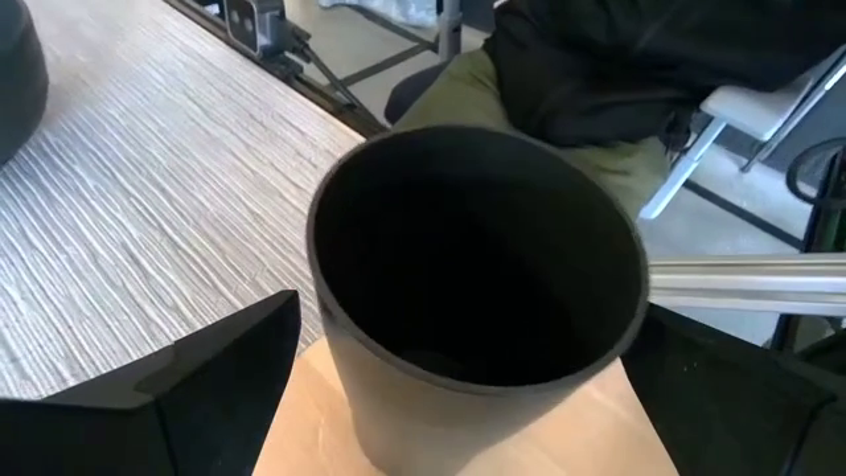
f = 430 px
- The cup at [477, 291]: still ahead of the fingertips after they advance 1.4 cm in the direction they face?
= yes
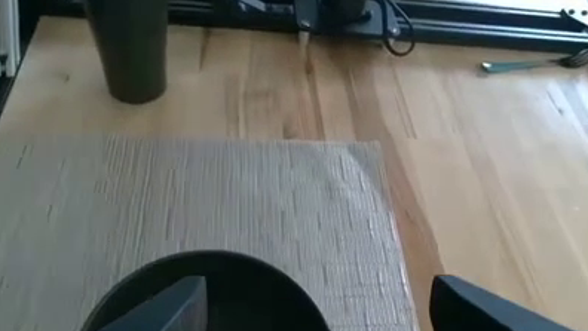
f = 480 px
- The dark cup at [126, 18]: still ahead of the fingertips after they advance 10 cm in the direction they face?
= yes
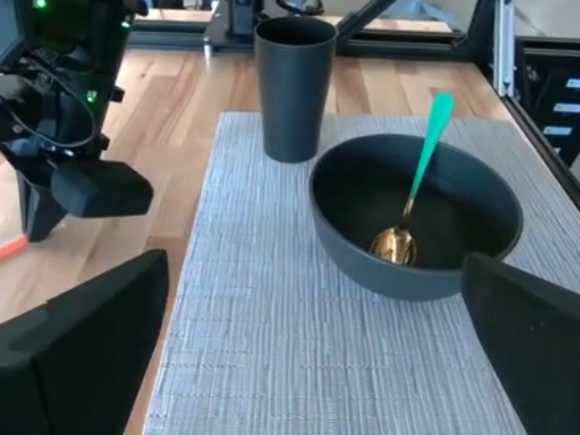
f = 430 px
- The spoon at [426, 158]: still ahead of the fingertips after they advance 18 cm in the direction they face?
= yes
